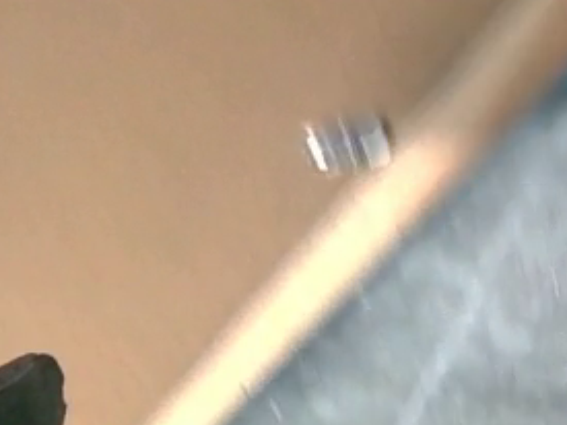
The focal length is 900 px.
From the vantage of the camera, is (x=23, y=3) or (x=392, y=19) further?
(x=23, y=3)

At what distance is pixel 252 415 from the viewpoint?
0.27m

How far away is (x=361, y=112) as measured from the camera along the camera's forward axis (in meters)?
0.21

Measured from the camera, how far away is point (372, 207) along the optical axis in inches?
8.05

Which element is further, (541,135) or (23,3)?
(23,3)

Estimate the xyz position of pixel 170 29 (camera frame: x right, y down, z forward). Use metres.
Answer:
(-0.028, -0.046, 0.231)

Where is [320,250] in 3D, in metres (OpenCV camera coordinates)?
(0.009, 0.009, 0.217)

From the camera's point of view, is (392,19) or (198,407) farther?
(198,407)

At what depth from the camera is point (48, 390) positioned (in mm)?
145

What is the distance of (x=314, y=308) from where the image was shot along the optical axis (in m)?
0.22

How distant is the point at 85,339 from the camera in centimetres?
28.4

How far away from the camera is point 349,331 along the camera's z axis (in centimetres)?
23.7

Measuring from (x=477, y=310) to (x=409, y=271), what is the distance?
20 mm

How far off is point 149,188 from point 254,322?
1.87 inches

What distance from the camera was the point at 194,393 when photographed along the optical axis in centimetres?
25.7

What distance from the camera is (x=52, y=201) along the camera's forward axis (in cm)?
27.3

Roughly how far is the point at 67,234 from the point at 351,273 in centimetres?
10.1

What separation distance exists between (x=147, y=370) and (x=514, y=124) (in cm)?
13.8

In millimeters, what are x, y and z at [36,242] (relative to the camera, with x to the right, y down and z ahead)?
(-76, 10, 283)

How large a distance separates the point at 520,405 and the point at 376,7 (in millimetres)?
101

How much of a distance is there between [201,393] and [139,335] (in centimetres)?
2.9
